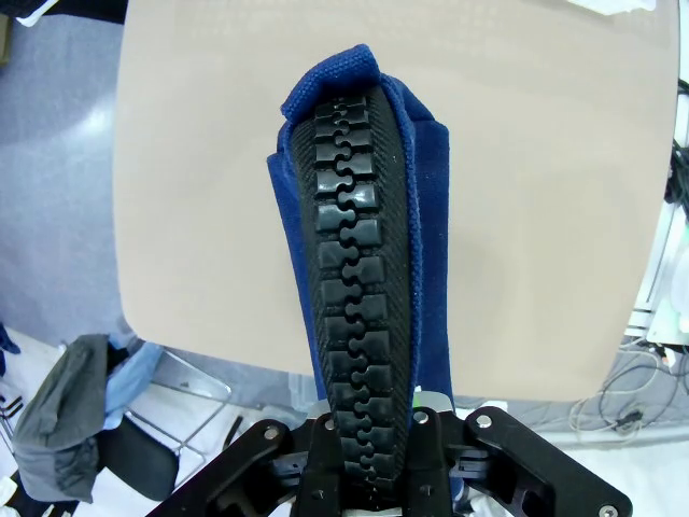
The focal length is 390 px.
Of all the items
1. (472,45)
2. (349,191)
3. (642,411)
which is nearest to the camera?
(349,191)

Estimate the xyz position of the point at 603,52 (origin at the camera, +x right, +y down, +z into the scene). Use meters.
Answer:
(0.249, -0.205, 0.279)

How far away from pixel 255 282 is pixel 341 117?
340mm

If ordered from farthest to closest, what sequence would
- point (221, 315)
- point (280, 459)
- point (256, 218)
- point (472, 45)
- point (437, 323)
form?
point (221, 315) → point (256, 218) → point (472, 45) → point (437, 323) → point (280, 459)

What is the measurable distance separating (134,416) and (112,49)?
1792 millimetres

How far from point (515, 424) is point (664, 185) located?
38.4cm

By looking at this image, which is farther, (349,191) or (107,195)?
(107,195)

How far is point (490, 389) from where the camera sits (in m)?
0.41

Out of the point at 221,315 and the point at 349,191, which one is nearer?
the point at 349,191

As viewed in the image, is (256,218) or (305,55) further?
(256,218)

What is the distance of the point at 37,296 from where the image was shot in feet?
5.31

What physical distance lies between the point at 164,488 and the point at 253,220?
59.17 inches

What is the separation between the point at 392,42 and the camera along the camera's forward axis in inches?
12.09

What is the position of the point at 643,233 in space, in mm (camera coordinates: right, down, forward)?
(315, -33, 328)

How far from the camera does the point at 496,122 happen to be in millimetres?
318

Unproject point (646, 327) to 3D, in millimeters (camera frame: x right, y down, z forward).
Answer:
(490, 103, 497)

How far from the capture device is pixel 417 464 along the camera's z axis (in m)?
0.08

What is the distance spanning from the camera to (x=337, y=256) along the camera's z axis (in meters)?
0.07

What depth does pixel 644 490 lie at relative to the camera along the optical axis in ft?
3.74

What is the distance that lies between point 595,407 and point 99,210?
89.24 inches

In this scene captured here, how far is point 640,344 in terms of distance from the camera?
4.081 ft

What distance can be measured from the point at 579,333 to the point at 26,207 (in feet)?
7.08

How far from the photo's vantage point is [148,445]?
1239mm
